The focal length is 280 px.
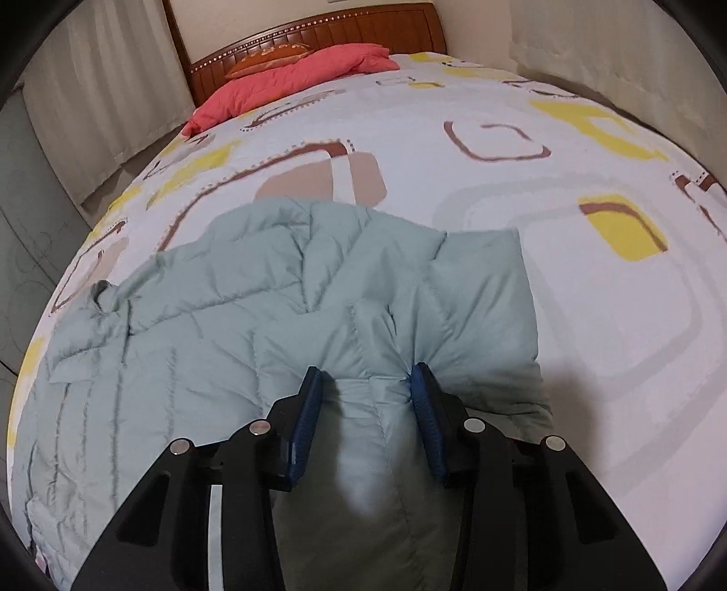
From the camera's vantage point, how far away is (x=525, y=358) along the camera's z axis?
0.10 meters

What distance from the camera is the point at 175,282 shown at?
16.6cm

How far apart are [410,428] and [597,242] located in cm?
17.5

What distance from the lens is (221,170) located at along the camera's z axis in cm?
34.7

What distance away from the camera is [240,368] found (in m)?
0.12

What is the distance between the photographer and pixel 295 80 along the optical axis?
0.72 meters

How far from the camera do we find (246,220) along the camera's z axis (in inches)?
6.79

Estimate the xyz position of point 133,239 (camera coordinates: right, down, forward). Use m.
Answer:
(-0.354, -0.100, 0.299)

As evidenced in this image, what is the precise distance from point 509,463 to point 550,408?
60 millimetres

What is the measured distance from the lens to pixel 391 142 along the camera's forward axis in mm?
273

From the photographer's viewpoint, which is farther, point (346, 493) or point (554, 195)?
point (554, 195)

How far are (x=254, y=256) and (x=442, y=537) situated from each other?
0.17 metres

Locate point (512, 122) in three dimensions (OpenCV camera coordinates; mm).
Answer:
(195, -249, 280)

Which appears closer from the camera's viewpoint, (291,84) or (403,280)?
(403,280)

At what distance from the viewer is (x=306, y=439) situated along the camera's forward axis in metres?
0.08

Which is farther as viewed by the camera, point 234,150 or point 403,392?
point 234,150

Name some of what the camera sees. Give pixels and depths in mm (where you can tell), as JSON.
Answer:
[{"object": "wooden headboard", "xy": [317, 32]}, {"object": "red pillow", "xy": [291, 77], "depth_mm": 728}, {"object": "wall", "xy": [477, 32]}]

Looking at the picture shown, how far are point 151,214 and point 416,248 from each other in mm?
442
